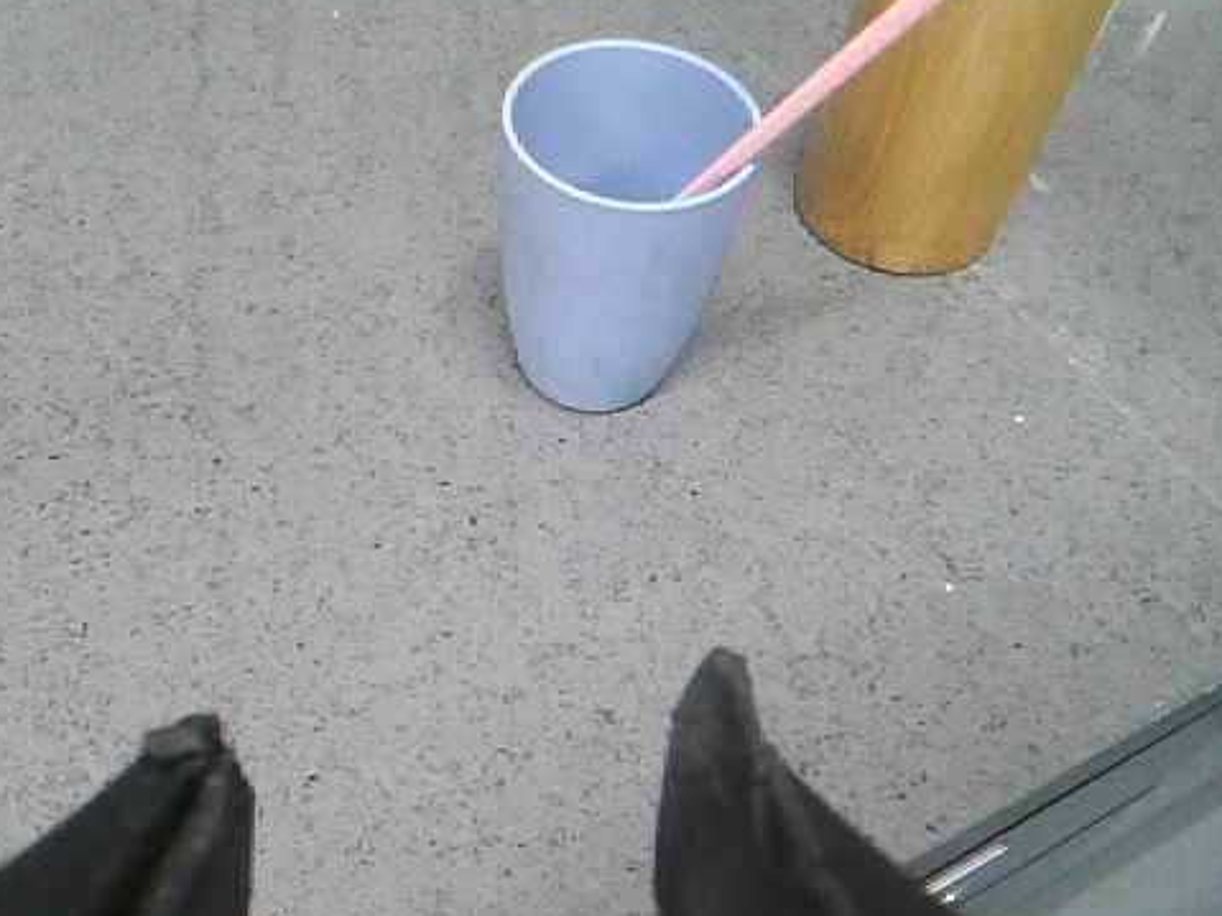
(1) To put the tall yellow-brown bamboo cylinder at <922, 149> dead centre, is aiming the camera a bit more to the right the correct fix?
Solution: Yes.
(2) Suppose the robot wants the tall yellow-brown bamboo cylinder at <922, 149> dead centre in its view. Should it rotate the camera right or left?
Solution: Right.
